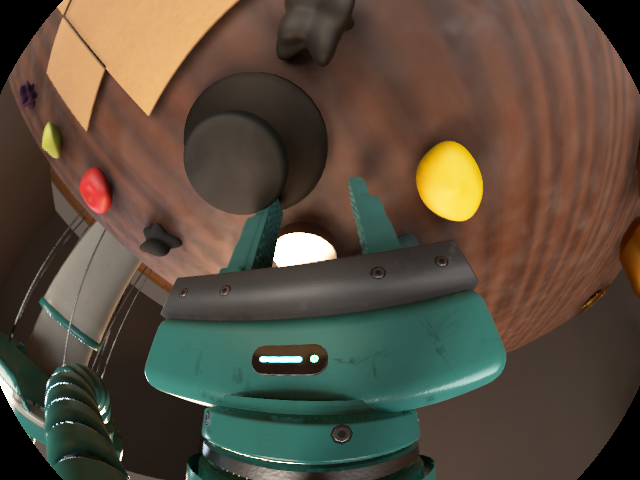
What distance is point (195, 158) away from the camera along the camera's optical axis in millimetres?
103

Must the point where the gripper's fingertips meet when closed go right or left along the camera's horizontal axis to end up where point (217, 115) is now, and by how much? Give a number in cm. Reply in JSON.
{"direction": "left", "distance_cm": 4.8}

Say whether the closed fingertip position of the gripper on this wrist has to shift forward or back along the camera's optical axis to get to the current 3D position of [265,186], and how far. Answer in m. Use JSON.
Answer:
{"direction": "back", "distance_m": 0.034}

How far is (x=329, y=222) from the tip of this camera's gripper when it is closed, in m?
0.038

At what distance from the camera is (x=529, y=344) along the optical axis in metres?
0.836

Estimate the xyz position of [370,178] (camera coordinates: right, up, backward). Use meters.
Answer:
(0.037, 0.046, -0.150)

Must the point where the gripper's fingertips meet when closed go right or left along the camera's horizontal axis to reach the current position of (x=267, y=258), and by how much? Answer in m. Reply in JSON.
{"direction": "left", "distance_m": 0.024}

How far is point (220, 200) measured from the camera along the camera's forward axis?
0.405ft

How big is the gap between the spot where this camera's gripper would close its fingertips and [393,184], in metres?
0.061

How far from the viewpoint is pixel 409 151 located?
5.16 inches

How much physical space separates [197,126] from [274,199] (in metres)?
0.063

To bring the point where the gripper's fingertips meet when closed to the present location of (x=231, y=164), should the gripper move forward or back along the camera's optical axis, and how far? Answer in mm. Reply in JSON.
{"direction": "back", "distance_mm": 44}

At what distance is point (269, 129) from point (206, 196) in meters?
0.061

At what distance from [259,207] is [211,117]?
6.1 cm

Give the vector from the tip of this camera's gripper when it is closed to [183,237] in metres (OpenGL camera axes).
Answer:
(-0.153, -0.028, -0.060)

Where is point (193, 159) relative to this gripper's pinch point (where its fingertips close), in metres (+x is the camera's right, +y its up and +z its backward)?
(-0.070, 0.016, 0.046)

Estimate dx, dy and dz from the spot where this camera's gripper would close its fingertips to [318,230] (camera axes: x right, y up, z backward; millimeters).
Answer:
(3, -23, -30)

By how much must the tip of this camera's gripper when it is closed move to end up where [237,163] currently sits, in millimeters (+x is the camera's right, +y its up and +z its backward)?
(-41, 11, 44)

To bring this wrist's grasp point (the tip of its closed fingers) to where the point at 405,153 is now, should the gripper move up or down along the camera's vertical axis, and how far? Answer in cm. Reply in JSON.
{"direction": "up", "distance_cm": 3.0}

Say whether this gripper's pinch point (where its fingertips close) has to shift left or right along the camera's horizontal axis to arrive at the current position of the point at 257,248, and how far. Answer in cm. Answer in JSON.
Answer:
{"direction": "left", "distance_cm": 2.7}
